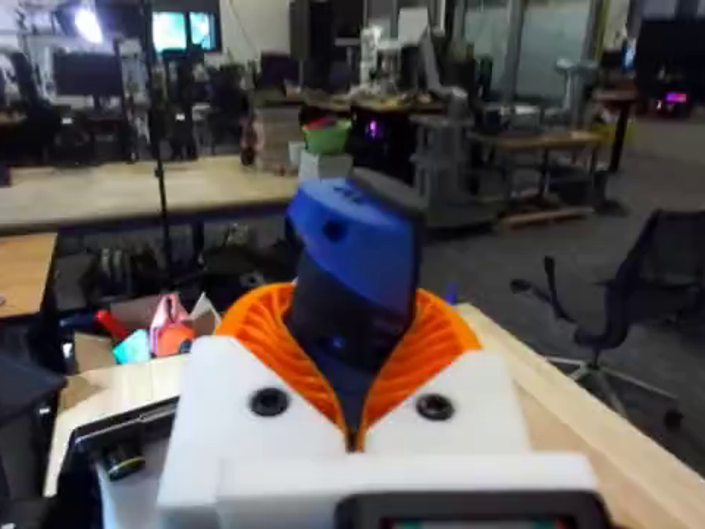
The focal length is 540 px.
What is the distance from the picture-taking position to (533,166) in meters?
4.95

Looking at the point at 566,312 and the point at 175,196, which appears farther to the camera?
the point at 175,196

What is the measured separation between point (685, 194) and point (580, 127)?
4.380ft

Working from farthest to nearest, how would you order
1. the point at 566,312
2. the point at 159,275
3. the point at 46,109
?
the point at 46,109
the point at 159,275
the point at 566,312

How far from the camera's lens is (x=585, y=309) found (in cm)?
187.7

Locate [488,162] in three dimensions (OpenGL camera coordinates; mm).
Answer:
(1191, 900, -4743)

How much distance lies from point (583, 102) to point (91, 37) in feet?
12.89

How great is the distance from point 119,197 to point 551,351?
2.20 meters

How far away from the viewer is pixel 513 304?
3241 millimetres

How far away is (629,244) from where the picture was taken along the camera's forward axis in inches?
170.60

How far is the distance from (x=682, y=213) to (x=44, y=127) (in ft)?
11.30

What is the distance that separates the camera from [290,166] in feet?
8.81

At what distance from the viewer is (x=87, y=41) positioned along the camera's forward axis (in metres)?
3.39

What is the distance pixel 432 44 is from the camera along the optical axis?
4149 millimetres

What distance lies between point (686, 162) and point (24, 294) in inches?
237.83

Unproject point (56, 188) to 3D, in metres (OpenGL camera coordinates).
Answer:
(-1.371, 0.351, -2.449)

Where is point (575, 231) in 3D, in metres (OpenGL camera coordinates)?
(1.869, 0.280, -4.565)

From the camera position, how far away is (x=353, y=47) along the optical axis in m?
4.46

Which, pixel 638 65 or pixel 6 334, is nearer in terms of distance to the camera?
pixel 6 334

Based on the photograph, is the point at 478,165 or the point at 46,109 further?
the point at 478,165

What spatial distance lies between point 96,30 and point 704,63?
5355 millimetres

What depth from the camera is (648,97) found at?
5.38m

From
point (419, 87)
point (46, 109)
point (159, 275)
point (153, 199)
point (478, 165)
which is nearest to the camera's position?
point (153, 199)
